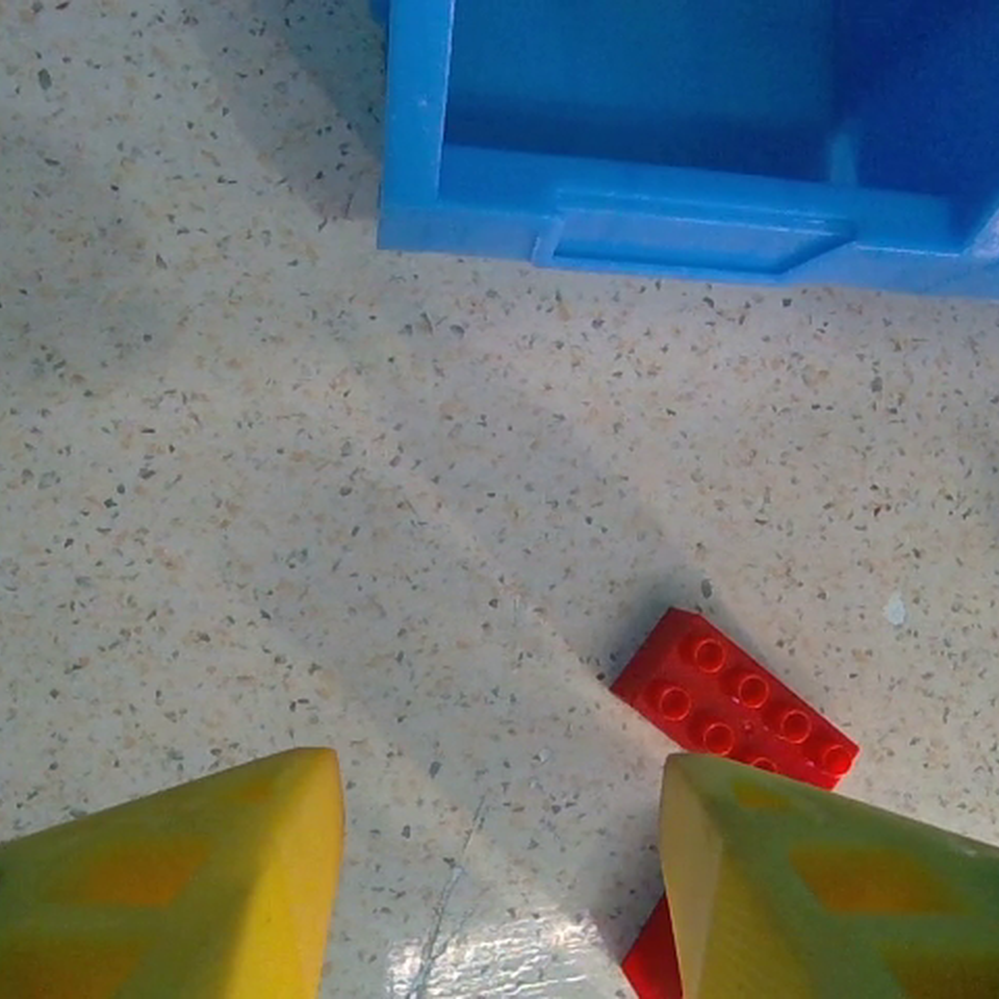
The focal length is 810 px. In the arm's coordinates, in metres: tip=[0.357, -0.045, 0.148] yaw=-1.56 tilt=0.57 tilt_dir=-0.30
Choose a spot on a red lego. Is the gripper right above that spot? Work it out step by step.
Red lego: at (700, 687)
Spot straight below the gripper: (409, 652)
Error right in the picture ≈ 0.078 m
Error up in the picture ≈ -0.009 m
Picture right, in the arm's axes = (cos(yaw), sin(yaw)) = (cos(-1.56), sin(-1.56)) = (0.011, -1.000)
Picture up, in the arm's axes = (-sin(yaw), cos(yaw)) = (1.000, 0.011)
Move = error right × picture right + error up × picture up = 0.078 × (0.011, -1.000) + (-0.009) × (1.000, 0.011) = (-0.008, -0.078) m
New position = tip + move = (0.357, -0.045) + (-0.008, -0.078) = (0.349, -0.123) m
Length of the move = √((-0.008)² + (-0.078)²) = 0.078 m
Lined up (within 0.02 m)? 0.078 ≥ 0.02, so no
